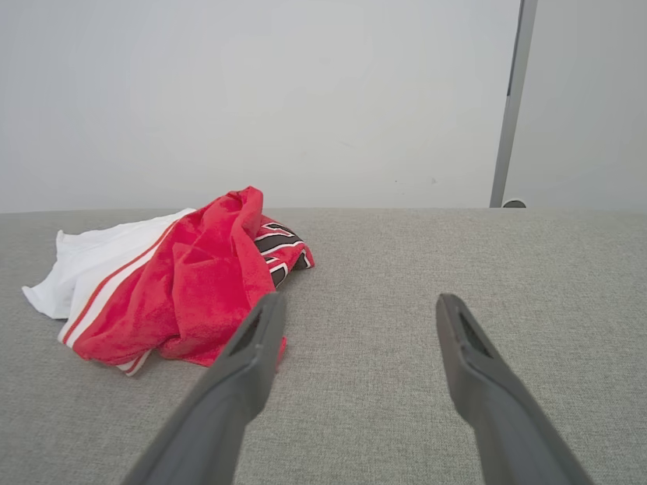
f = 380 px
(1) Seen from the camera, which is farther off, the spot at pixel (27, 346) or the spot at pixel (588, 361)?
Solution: spot at pixel (27, 346)
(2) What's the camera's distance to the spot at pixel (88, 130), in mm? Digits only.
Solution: 735
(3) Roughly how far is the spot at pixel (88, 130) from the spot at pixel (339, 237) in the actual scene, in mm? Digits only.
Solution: 587
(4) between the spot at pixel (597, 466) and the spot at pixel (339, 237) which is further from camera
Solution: spot at pixel (339, 237)
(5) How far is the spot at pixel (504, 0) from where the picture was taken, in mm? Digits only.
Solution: 542
